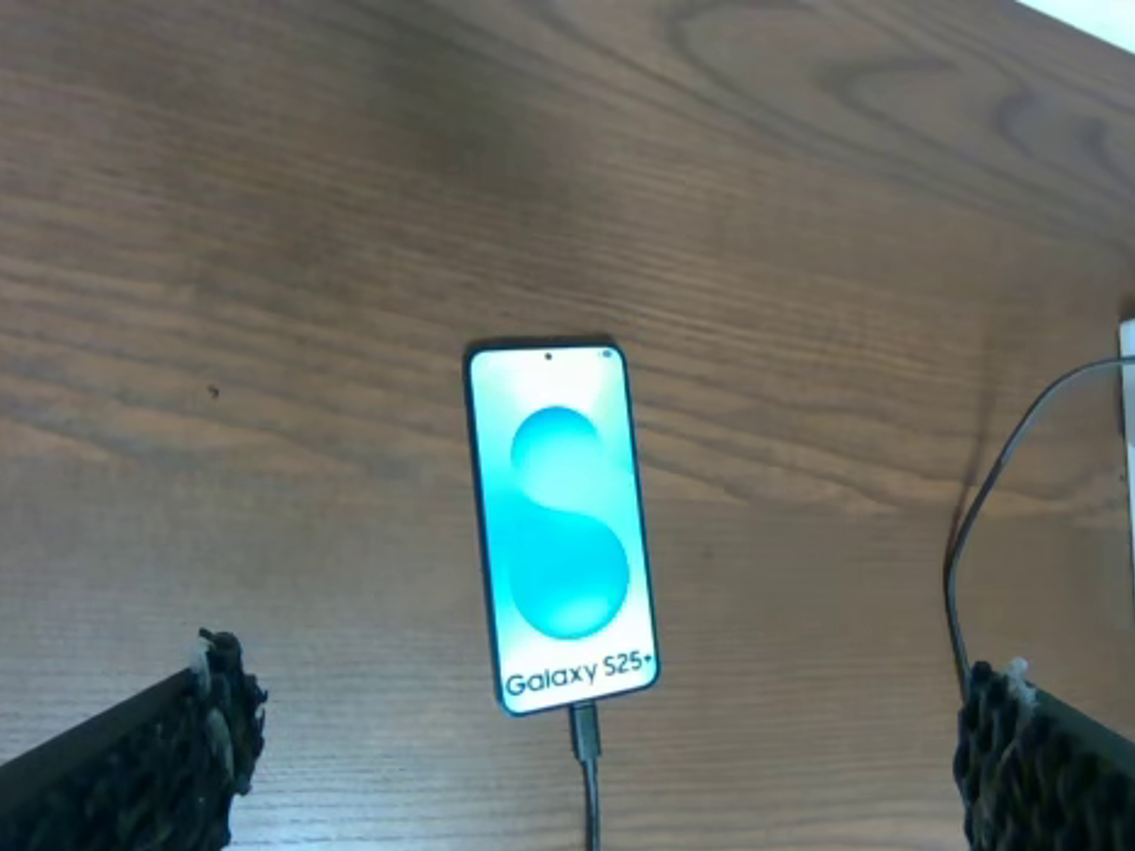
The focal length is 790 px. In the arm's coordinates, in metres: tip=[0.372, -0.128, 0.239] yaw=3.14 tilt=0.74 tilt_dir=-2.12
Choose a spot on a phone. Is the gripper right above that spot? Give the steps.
Phone: at (550, 424)
Going straight down, the gripper lands at: (346, 610)
Error right in the image ≈ 0.080 m
Error up in the image ≈ 0.080 m
Image right, in the arm's axes = (cos(yaw), sin(yaw)) = (cos(3.14), sin(3.14)) = (-1.000, 0.002)
Image up, in the arm's axes = (-sin(yaw), cos(yaw)) = (-0.002, -1.000)
Move = error right · image right + error up · image up = 0.080 · (-1.000, 0.002) + 0.080 · (-0.002, -1.000) = (-0.080, -0.080) m
Goal = tip + move = (0.372, -0.128) + (-0.080, -0.080) = (0.292, -0.208) m
Length of the move = √((-0.080)² + (-0.080)²) = 0.113 m
Lined up (within 0.02 m)? 0.113 ≥ 0.02, so no
